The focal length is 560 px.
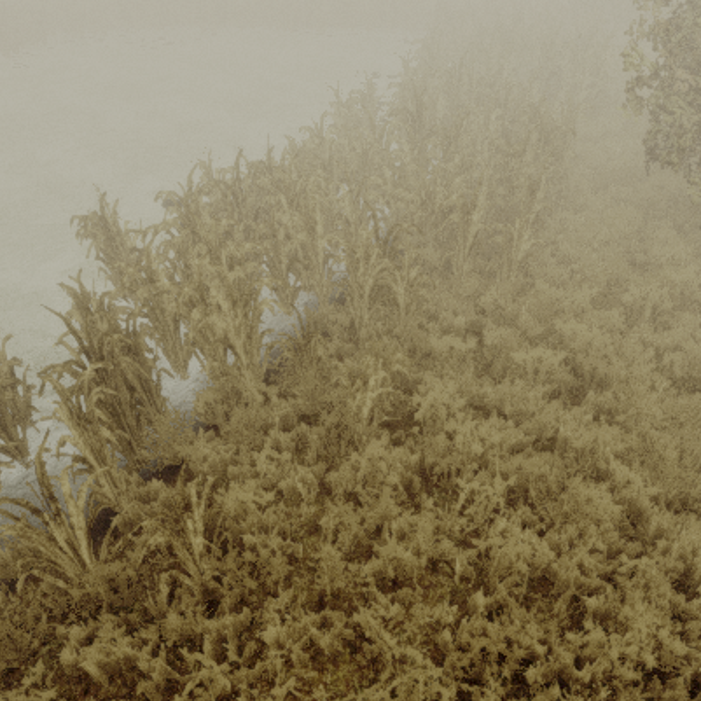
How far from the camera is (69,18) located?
2933cm

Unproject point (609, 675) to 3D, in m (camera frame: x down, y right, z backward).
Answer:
(2.50, 1.98, -4.08)

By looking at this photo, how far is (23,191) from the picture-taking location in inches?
565

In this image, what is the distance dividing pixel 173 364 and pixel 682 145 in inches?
323

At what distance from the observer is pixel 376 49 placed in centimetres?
2683

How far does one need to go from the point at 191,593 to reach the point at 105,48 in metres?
30.6

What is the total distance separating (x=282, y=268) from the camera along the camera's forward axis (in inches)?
326

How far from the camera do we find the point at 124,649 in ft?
13.7

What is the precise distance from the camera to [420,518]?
520 cm

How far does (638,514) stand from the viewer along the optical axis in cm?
538

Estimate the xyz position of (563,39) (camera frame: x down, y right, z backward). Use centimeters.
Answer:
(-972, 675, -1867)

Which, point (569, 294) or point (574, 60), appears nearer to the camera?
point (569, 294)

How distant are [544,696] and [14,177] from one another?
1674 cm

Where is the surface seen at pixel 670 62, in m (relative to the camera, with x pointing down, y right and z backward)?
(-4.35, 4.89, -8.99)

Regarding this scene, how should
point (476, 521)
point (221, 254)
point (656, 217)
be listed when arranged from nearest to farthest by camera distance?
point (476, 521) → point (221, 254) → point (656, 217)

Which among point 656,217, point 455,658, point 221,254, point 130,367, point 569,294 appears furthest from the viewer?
point 656,217

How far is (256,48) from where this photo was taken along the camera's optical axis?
91.0 ft

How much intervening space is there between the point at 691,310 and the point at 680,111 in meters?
3.38

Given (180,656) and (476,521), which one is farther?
(476,521)

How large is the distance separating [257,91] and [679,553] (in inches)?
838

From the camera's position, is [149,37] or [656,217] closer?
[656,217]

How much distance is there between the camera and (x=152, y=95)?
70.7ft

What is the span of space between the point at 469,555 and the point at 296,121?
658 inches
